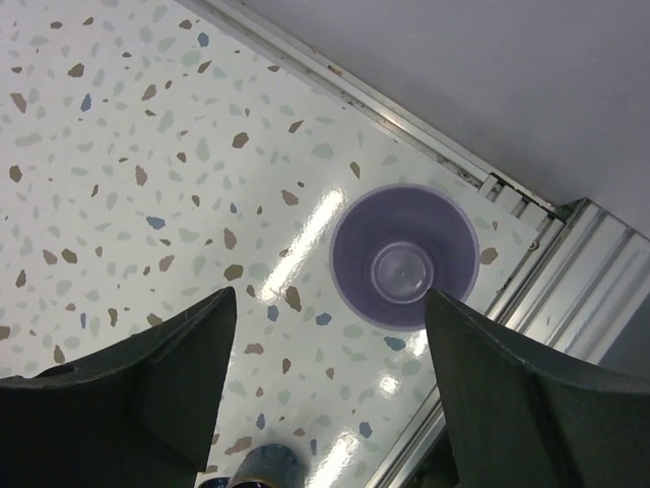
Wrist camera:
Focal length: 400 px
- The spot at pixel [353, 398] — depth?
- Maybe 39.2 centimeters.
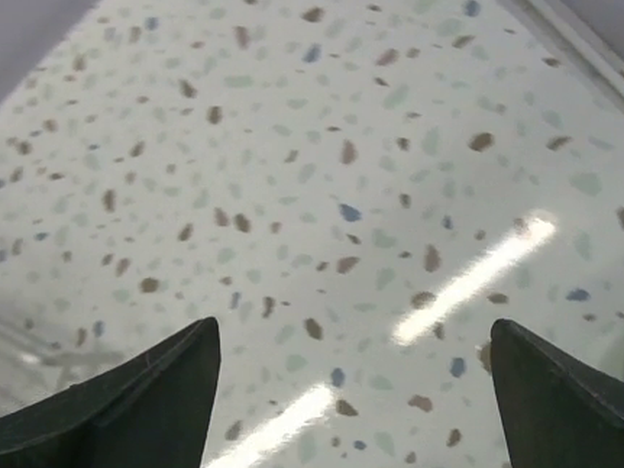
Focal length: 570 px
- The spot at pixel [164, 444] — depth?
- Maybe 10.9 centimeters.
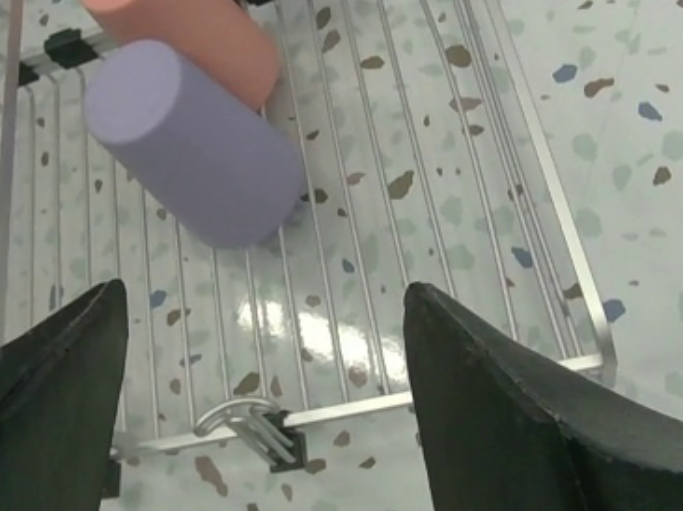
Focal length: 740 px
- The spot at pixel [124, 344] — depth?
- Maybe 14.4 centimeters.
